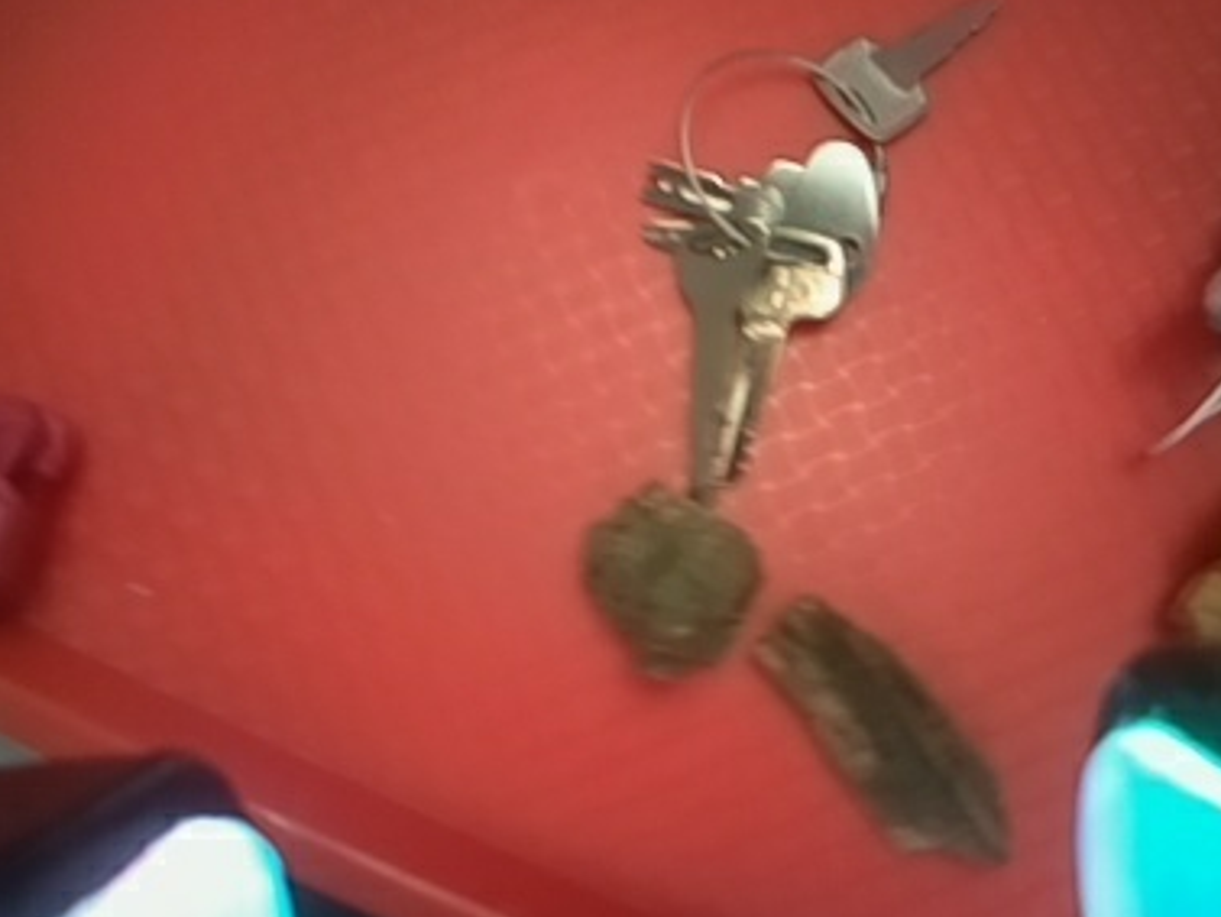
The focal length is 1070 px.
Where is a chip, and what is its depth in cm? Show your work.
Location: (882, 733)
Endpoints: (788, 609), (989, 864)
Size in the image = sqrt((989 - 788)^2 + (864 - 609)^2) = 325 px
True size ≈ 6.3 cm
Distance from the camera = focal length * true size / size in the image = 1070 * 6.3 / 325 = 20.7 cm
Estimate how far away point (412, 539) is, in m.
0.230
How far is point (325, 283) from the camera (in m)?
0.239
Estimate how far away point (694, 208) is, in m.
0.240
